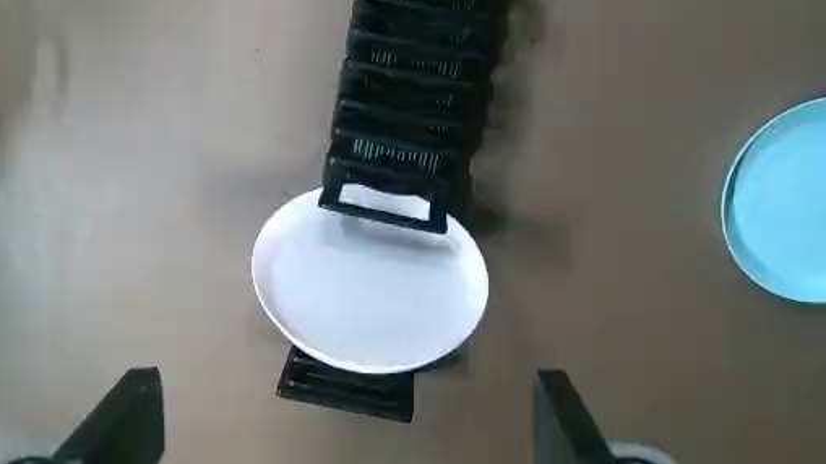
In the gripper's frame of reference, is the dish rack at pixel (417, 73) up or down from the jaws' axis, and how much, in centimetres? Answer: 7.9 up
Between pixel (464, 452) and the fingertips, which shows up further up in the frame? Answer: the fingertips
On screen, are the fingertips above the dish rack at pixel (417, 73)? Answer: no
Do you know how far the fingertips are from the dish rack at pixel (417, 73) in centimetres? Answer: 38.0
